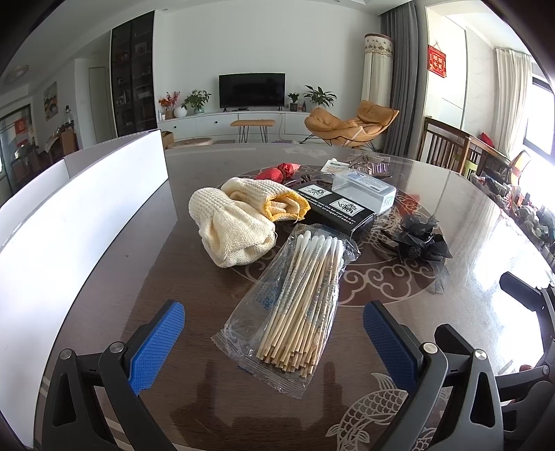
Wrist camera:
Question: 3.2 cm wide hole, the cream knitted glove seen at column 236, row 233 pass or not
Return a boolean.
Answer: false

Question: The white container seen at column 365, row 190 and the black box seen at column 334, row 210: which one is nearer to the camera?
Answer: The black box is closer to the camera.

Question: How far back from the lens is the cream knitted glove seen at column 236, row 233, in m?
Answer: That's 0.171 m.

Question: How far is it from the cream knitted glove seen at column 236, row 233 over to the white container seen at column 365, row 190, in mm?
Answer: Straight line: 202 mm.

